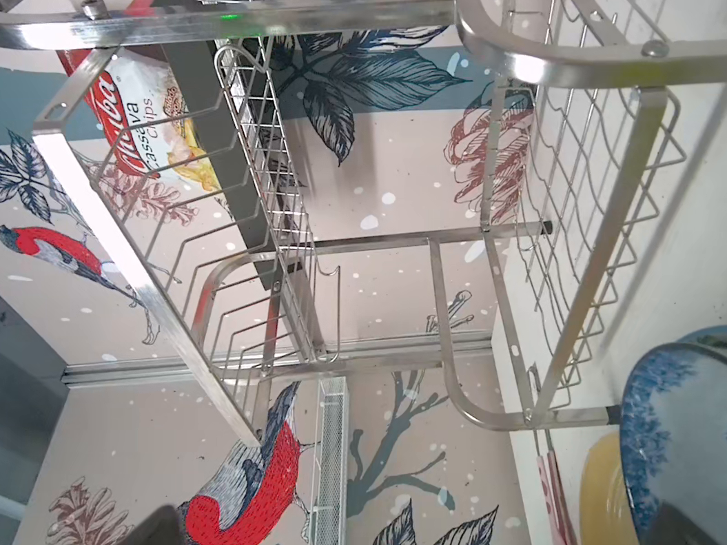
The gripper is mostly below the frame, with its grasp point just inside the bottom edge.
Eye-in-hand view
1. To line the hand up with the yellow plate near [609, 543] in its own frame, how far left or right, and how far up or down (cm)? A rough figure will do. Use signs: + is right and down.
(15, 26)
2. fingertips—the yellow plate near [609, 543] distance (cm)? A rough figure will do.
34
